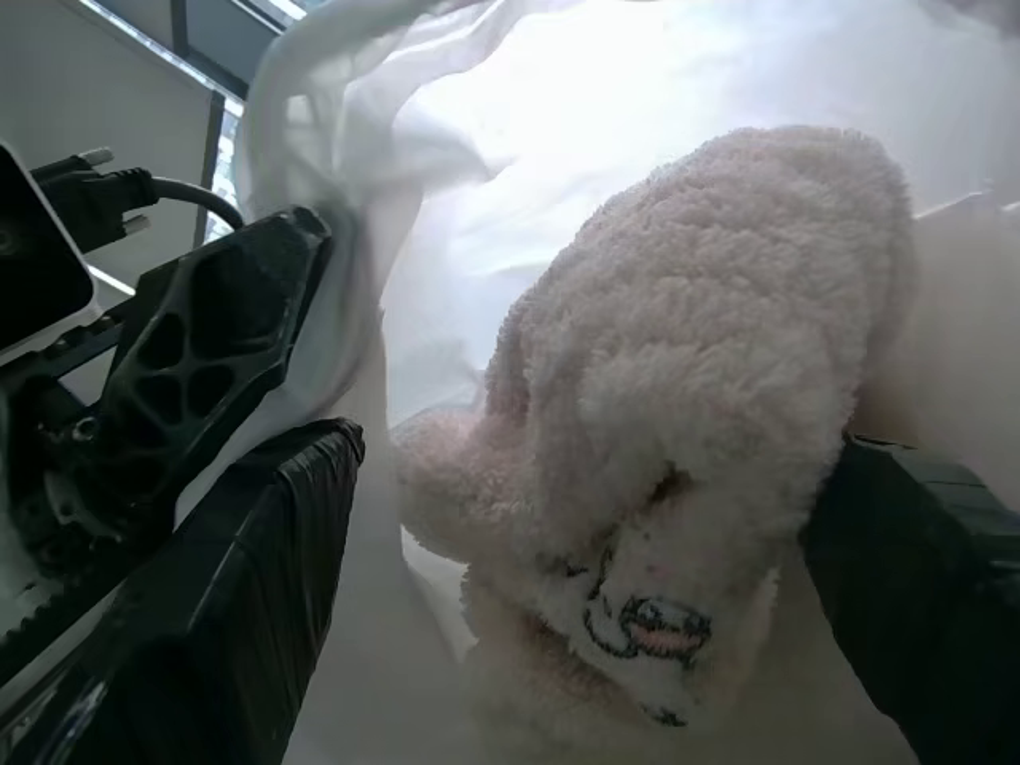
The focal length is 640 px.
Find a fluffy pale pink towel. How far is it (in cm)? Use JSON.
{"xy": [702, 399], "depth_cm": 7.0}
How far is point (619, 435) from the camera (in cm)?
7.5
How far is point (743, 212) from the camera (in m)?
0.079
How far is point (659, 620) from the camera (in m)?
0.082
